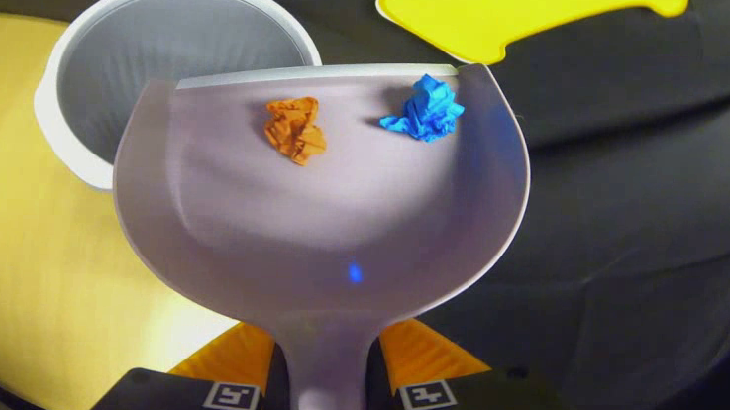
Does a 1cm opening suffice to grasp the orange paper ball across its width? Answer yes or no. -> no
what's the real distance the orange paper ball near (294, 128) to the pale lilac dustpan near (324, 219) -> approximately 6cm
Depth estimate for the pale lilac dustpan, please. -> approximately 16cm
